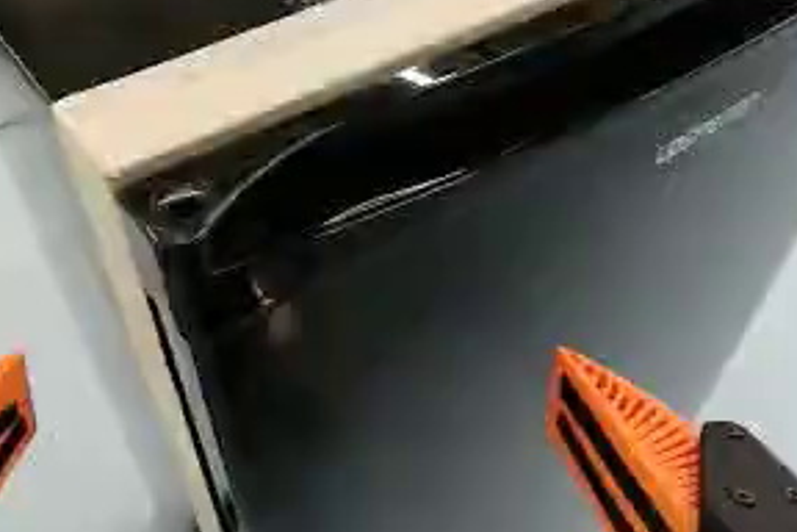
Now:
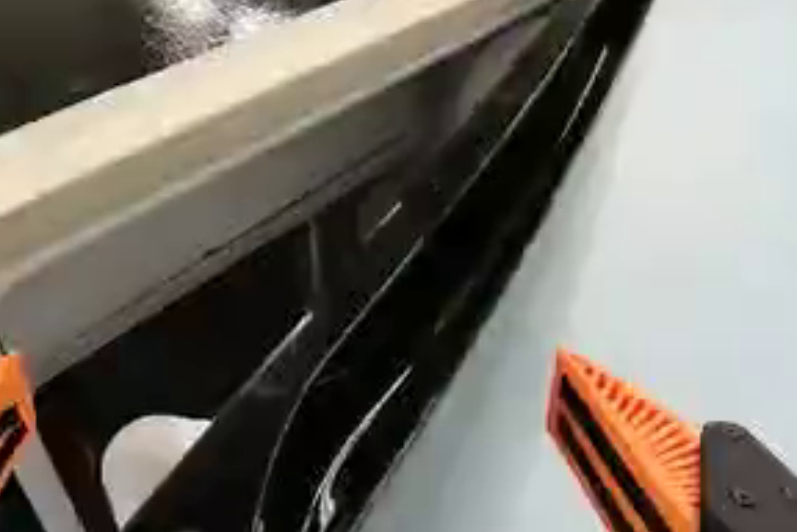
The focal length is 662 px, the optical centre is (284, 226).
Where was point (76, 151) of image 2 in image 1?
[341, 48]
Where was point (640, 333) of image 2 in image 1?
out of view
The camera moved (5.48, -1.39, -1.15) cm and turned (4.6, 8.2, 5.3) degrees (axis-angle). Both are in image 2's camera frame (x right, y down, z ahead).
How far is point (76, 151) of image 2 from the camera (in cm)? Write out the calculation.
Match in image 1: (341, 48)
Lens distortion: small
Without the rotation = (341, 48) rotated by (-4.6, -8.2, -5.3) degrees = (232, 104)
Parallax in x = 232 - 76 = 156 px
Pixels from centre = 232 - 284 = -52 px
Depth = (focal length * move right - pixels from centre * move ahead) / parallax = (662 * 5.48 - (-52) * (-1.15)) / 156 = (3627.76 - 59.8) / 156 = 3567.96 / 156 = 22.9 cm
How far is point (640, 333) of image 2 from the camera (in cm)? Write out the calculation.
Match in image 1: out of view, so can't triangulate
Estimated depth ≈ 115.0 cm
